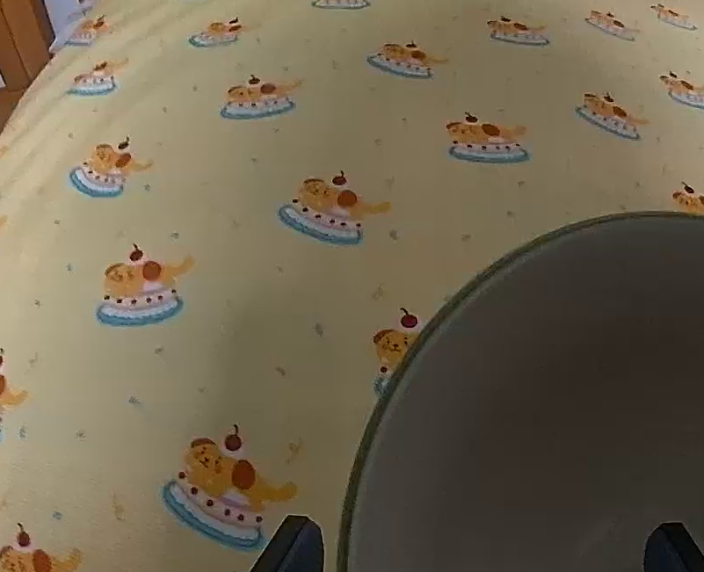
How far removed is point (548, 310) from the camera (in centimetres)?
8.8

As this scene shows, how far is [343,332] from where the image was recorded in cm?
19.3

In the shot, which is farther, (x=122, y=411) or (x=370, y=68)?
(x=370, y=68)

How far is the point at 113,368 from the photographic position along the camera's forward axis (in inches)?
7.39

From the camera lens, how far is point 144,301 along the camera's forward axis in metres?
0.203

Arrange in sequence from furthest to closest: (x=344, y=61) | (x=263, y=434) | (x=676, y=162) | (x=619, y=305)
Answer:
1. (x=344, y=61)
2. (x=676, y=162)
3. (x=263, y=434)
4. (x=619, y=305)

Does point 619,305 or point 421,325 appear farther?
point 421,325

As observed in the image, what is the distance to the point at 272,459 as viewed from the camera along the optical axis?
0.554 ft

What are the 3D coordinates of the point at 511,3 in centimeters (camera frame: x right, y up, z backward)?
(9.6, 20.1, -32.9)

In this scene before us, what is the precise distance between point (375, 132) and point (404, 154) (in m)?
0.020

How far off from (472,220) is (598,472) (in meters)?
0.137

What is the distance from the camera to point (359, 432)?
0.173m

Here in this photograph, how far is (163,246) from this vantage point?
21.6 centimetres

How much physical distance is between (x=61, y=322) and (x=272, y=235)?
94mm

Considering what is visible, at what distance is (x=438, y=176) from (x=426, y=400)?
0.169 m

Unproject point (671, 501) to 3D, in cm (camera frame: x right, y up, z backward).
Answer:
(7.1, -4.7, -9.9)

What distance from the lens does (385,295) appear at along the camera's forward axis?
0.201m

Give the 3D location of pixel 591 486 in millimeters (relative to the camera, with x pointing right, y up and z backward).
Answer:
(49, -42, -99)

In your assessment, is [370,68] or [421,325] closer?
[421,325]

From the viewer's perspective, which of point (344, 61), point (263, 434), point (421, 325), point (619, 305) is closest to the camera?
point (619, 305)

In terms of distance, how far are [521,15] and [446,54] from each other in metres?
0.082

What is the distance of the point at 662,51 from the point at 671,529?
1.154 ft

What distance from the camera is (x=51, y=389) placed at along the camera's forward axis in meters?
0.184
